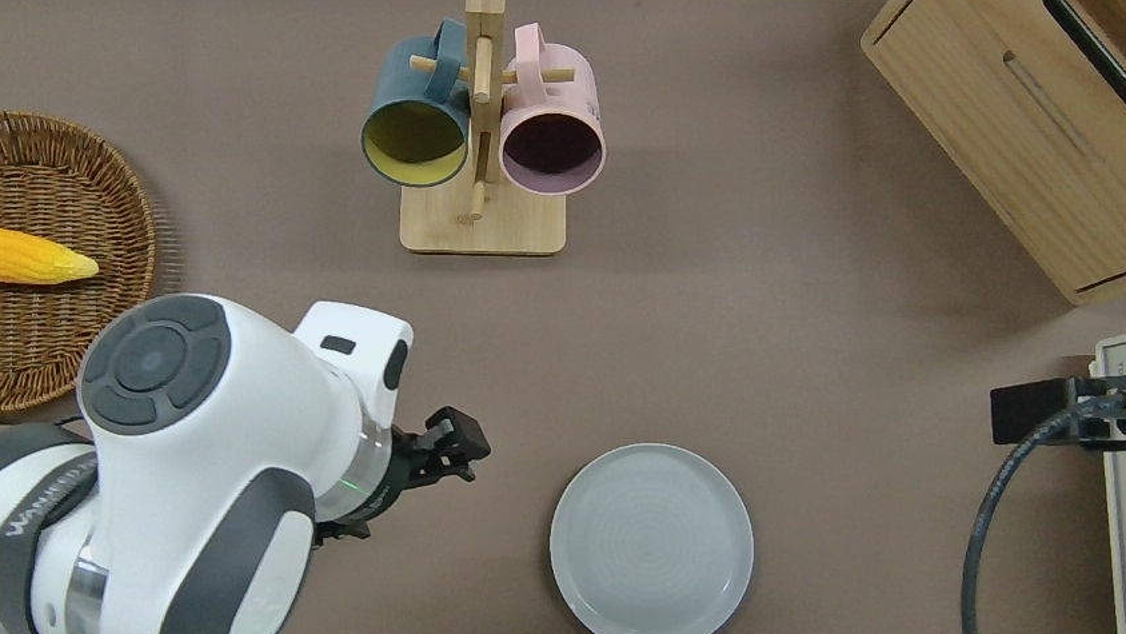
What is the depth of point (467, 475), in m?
0.688
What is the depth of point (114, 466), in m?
0.388
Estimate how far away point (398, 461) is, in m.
0.576
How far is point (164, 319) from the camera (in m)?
0.401
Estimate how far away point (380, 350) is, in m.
0.537
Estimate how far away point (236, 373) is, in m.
0.397
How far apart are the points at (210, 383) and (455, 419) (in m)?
0.257
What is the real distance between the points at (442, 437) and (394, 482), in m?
0.056
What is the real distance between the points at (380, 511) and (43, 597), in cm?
21.6
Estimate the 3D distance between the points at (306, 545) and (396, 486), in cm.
13.7
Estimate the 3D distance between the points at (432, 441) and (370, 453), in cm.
10.2
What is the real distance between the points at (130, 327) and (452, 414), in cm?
26.0
